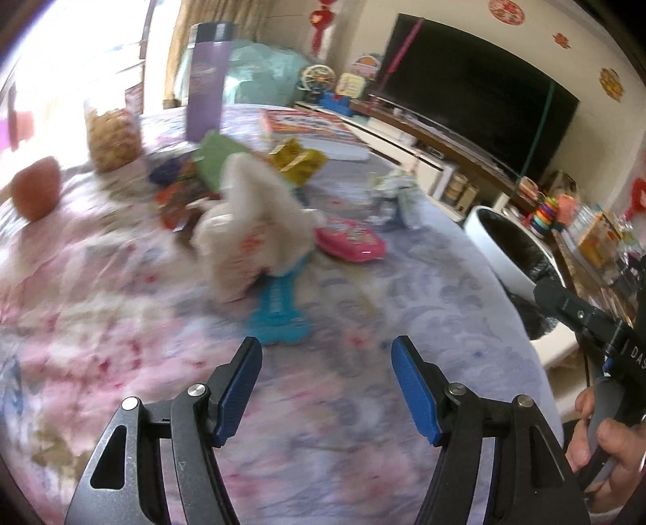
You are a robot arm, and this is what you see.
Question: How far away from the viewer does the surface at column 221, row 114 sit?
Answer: Somewhere near 30.5 centimetres.

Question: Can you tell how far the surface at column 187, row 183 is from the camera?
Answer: Looks like 17.0 centimetres.

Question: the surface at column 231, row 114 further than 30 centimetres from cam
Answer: yes

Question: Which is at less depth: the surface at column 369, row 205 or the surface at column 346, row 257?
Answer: The surface at column 346, row 257, by the look of it.

